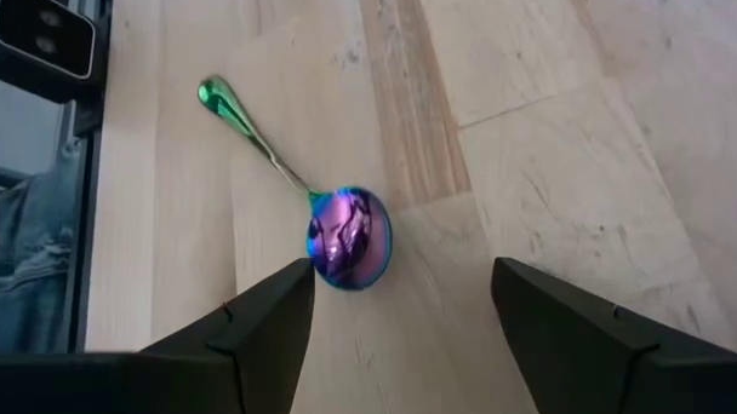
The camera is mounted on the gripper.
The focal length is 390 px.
Which is nearer to us in this shot, the point at x=691, y=49 or the point at x=243, y=84?
Answer:
the point at x=691, y=49
Give me the range from the camera to the point at x=297, y=237. Use centimeters.
Answer:
14.0 cm
please estimate depth for the iridescent spoon at x=341, y=233
Use centimeters.
Answer:
11.3 cm
Which lies at the greater depth: the point at x=79, y=122 or the point at x=723, y=299?
Answer:
the point at x=79, y=122
